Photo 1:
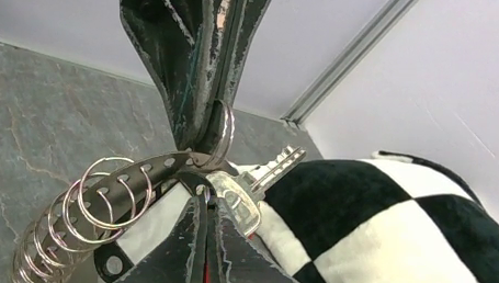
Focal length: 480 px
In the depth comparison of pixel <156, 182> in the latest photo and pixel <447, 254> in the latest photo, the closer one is pixel <156, 182> in the latest photo.
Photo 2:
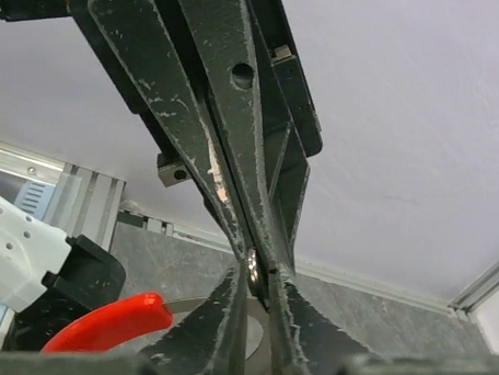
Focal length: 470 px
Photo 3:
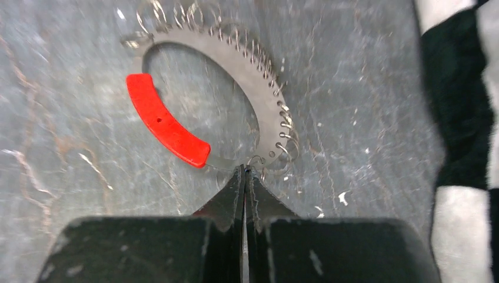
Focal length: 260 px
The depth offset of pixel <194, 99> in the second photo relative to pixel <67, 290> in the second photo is -22 centimetres.
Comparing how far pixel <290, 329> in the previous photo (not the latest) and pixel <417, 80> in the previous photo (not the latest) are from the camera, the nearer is pixel <290, 329> in the previous photo (not the latest).
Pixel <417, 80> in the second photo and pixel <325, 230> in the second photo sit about 29 centimetres from each other.
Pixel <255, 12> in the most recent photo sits 21 centimetres from the camera.
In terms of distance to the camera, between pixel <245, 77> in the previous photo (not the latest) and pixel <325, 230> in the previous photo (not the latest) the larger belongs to pixel <325, 230> in the previous photo (not the latest).
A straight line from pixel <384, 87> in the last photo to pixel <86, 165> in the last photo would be 25 centimetres long.
